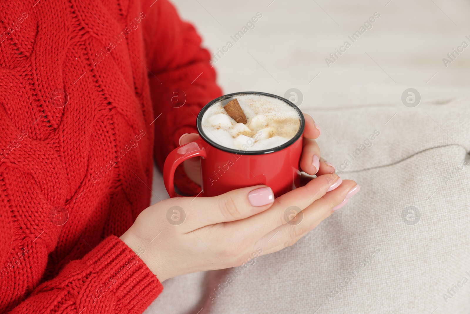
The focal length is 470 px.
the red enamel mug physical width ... 7 cm
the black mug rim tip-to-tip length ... 8 cm
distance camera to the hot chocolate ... 38 cm
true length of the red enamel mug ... 11 cm
